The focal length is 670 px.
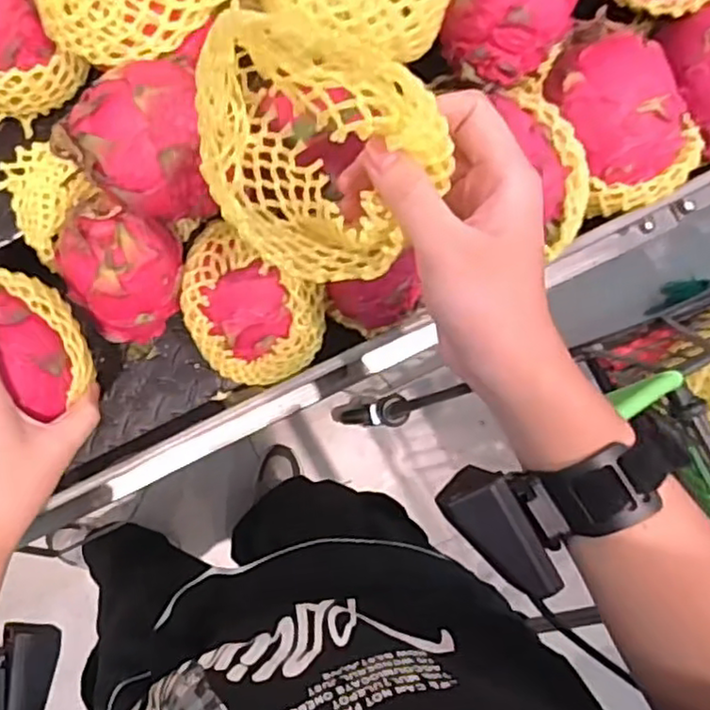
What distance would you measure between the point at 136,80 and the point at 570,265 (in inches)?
15.51

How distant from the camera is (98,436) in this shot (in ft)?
1.604

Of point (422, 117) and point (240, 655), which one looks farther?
point (240, 655)

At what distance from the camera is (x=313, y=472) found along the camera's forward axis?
1.405 m

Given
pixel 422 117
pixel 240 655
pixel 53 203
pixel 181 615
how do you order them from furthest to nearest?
pixel 181 615 > pixel 53 203 > pixel 240 655 > pixel 422 117

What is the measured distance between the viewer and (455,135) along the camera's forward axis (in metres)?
0.337

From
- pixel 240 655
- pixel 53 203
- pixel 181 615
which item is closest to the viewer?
pixel 240 655

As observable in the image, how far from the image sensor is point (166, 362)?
0.503 m

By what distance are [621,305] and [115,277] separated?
1349 mm

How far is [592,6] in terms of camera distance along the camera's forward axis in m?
0.541

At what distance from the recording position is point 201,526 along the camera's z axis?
1368mm

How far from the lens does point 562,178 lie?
48.5cm

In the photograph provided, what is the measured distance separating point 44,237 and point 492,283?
0.925ft

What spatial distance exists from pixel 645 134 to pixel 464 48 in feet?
0.427

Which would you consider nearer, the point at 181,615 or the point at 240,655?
the point at 240,655

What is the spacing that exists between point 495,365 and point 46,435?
24.0 centimetres

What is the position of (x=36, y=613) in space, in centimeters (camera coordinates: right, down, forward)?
(-66.1, 53.9, 125.4)

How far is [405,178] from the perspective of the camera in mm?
312

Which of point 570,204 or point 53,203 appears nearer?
point 53,203

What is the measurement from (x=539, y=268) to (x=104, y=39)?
0.267 metres

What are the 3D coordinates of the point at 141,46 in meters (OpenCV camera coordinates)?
(-0.124, -0.173, 0.387)

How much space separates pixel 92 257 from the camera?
0.413 metres

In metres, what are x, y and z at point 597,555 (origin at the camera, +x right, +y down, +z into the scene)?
(0.112, 0.099, 0.348)
